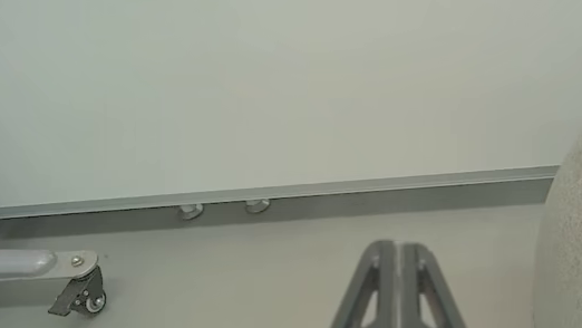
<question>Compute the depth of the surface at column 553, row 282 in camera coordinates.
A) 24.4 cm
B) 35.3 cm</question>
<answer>B</answer>
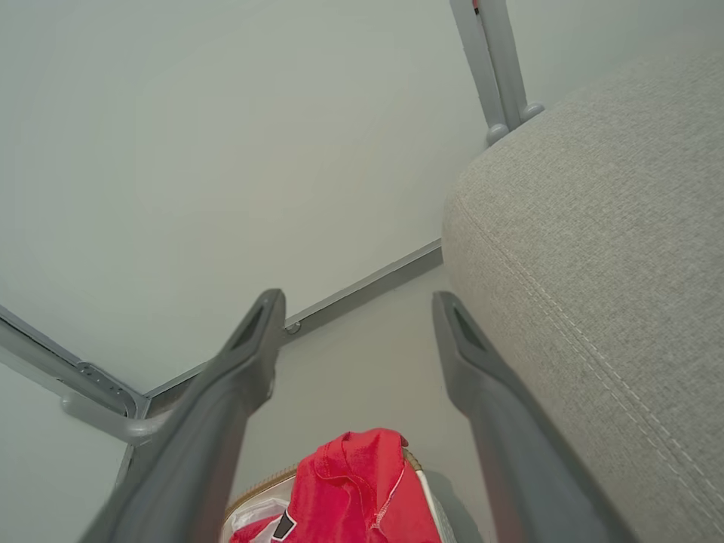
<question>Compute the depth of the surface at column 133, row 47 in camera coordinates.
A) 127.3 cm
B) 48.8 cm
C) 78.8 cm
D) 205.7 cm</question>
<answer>B</answer>
